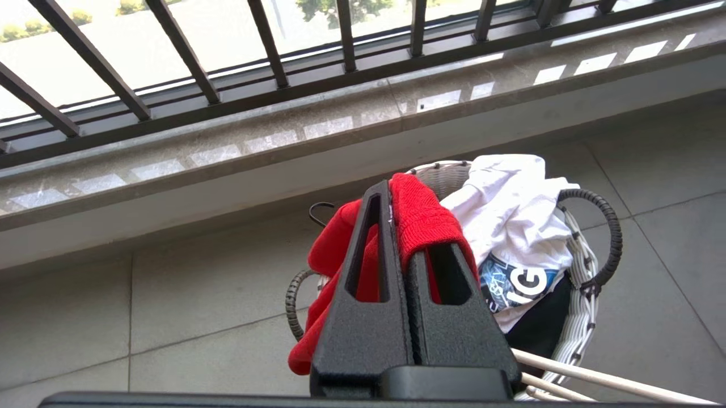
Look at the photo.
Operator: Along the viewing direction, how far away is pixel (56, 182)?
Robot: The camera is separated from pixel (56, 182) by 66.6 centimetres.
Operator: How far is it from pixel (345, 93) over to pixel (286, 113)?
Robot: Pixel (345, 93) and pixel (286, 113) sit about 11.8 centimetres from each other.
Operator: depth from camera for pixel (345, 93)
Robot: The range from the camera to pixel (345, 93) is 71.0 centimetres.
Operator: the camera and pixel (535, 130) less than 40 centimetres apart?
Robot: no
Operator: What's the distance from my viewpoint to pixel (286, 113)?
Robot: The camera sees pixel (286, 113) at a depth of 69.8 centimetres.
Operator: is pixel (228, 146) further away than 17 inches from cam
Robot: yes
